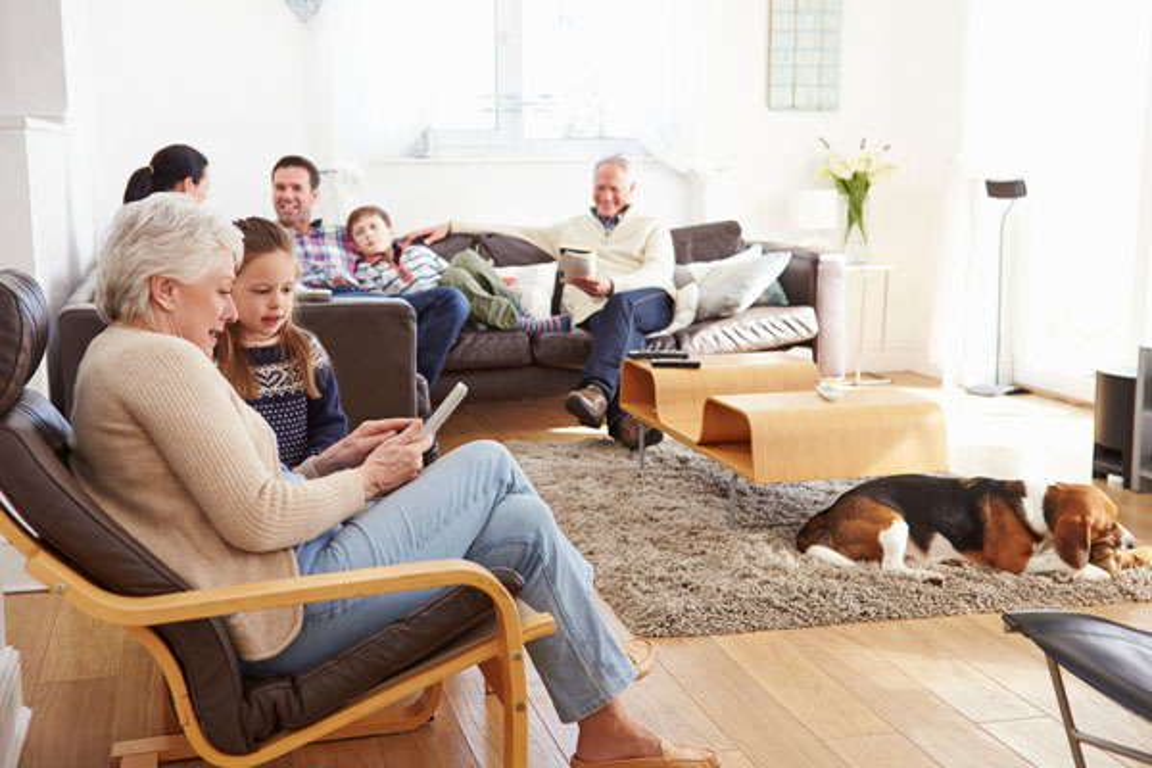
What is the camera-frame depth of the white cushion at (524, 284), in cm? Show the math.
Opposite edges: (496, 270), (557, 270)
Actual span across the view ~ 29.5 cm
Apparent span = 557 - 496 = 61 px
Focal length ~ 1220 px
Distance from the camera = focal length * actual span / apparent span = 1220 * 29.5 / 61 = 590.0 cm
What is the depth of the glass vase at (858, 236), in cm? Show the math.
Opposite edges: (865, 200), (867, 263)
Actual span across the view ~ 35.3 cm
Apparent span = sqrt((867 - 865)**2 + (263 - 200)**2) = 63 px
Distance from the camera = focal length * actual span / apparent span = 1220 * 35.3 / 63 = 683.6 cm
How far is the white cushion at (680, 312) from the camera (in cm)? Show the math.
Opposite edges: (694, 282), (660, 337)
Actual span across the view ~ 29.7 cm
Apparent span = sqrt((694 - 660)**2 + (337 - 282)**2) = 65 px
Distance from the camera = focal length * actual span / apparent span = 1220 * 29.7 / 65 = 557.4 cm
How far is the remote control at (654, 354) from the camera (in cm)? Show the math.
Opposite edges: (627, 355), (689, 355)
Actual span across the view ~ 23.2 cm
Apparent span = 689 - 627 = 62 px
Distance from the camera = focal length * actual span / apparent span = 1220 * 23.2 / 62 = 456.5 cm
